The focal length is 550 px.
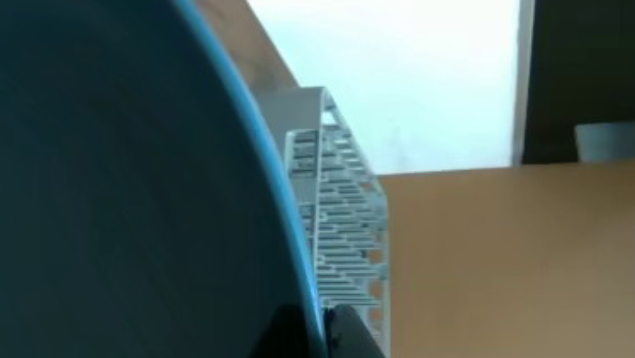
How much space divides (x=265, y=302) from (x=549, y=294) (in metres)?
1.11

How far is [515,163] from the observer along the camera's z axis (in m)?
1.21

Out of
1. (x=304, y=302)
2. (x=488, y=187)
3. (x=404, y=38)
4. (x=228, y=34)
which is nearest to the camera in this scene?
(x=304, y=302)

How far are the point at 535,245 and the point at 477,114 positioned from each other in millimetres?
321

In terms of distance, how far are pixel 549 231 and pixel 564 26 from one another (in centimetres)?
63.9

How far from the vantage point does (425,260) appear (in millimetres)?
1206

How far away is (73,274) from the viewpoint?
0.14 m

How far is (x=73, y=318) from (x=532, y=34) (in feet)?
2.63

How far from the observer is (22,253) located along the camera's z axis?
0.460 feet

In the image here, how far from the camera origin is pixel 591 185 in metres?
1.15

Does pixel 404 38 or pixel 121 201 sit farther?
pixel 404 38

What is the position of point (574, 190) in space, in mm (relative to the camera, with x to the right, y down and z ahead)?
(535, 23, 1158)

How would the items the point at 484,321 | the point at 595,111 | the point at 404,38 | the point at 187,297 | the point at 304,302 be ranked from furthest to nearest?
1. the point at 595,111
2. the point at 484,321
3. the point at 404,38
4. the point at 187,297
5. the point at 304,302

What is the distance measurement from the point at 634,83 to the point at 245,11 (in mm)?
1079

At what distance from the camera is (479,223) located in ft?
3.93

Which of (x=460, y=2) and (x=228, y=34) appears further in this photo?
(x=460, y=2)

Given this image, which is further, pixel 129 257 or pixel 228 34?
pixel 228 34

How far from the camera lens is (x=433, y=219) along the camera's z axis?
123.1cm

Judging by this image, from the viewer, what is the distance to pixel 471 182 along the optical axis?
1.24 metres

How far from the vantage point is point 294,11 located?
0.75m

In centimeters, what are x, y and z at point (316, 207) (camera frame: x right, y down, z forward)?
(-0.1, 3.3, 65.6)

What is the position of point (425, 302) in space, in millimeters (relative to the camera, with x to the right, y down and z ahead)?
(224, 256, 1174)

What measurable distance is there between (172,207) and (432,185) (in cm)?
117.5
